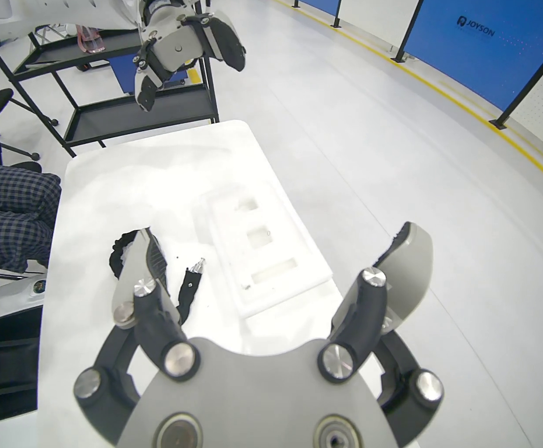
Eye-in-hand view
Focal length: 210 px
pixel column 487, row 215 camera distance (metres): 1.32
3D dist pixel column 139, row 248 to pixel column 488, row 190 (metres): 2.15
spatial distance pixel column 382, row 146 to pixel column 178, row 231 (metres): 1.69
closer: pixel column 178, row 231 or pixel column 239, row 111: pixel column 178, row 231
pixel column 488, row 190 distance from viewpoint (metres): 1.43
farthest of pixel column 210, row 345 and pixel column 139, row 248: pixel column 139, row 248
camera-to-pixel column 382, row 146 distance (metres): 1.61
